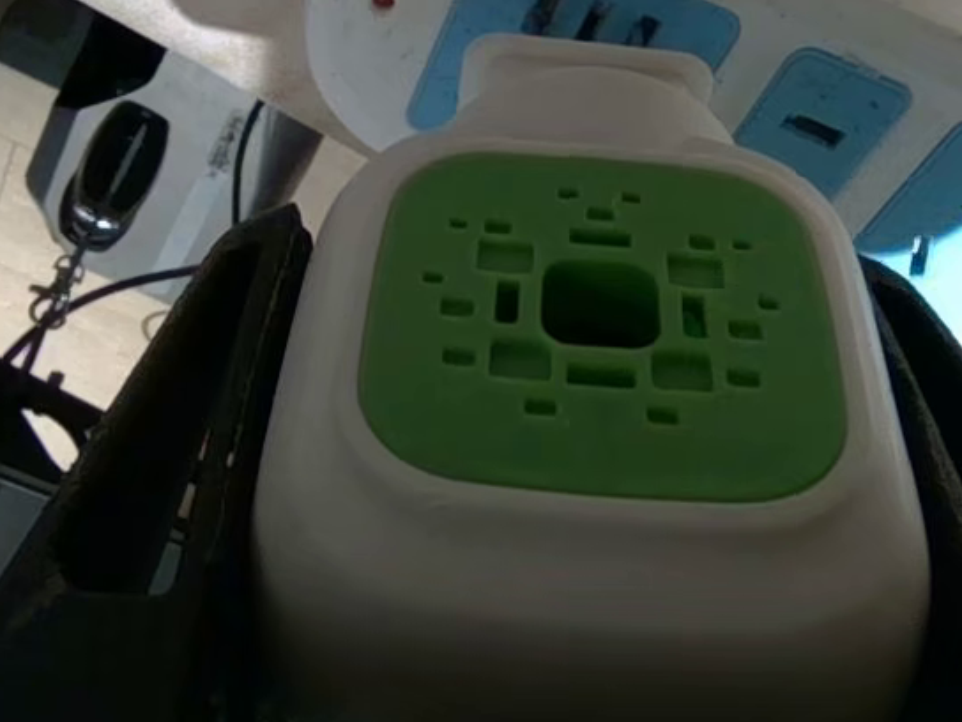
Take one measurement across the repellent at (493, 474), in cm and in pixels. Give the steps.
Actual span ≈ 4.7 cm
Endpoints: (259, 474), (911, 474)
Span in pixels = 911 − 259 = 652 px
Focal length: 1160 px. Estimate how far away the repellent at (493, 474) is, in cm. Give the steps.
Depth = focal length × actual span ÷ span in pixels = 1160 × 4.7 ÷ 652 = 8.4 cm
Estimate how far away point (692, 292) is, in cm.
9.0
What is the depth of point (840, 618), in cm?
7.7
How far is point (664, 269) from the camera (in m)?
0.09
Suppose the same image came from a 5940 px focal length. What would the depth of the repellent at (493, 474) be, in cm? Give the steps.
Depth = focal length × actual span ÷ span in pixels = 5940 × 4.7 ÷ 652 = 42.8 cm
